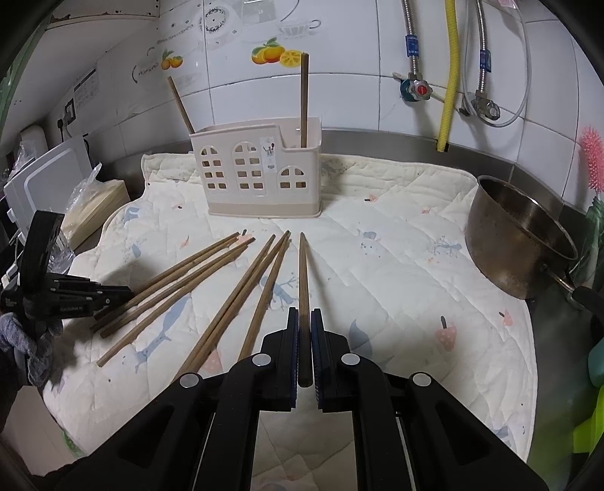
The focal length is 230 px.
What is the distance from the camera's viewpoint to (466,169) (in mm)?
341

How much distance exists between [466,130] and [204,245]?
1.663 feet

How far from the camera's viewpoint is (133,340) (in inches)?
7.40

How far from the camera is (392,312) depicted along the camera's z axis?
208 millimetres

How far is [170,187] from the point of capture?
45.8cm

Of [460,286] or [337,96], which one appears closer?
[460,286]

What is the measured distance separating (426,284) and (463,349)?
88 mm

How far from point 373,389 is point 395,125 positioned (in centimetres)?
43.2

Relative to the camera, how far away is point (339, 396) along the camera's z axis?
66 millimetres

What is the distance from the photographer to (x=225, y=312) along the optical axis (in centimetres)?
21.4

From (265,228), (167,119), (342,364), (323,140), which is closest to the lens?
(342,364)

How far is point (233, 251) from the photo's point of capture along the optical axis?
11.19 inches

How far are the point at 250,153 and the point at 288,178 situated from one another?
63 millimetres

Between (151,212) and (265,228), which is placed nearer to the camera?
(265,228)

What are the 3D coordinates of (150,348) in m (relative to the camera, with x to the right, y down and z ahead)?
(-0.150, 0.091, 0.183)

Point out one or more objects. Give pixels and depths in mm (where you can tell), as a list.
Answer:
- quilted cream mat (396, 287): 231 mm
- dented metal pot (525, 242)
- beige plastic holder (261, 174): 309 mm

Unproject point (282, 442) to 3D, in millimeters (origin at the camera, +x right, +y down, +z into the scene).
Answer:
(-13, 130, 125)

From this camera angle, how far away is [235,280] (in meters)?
0.25
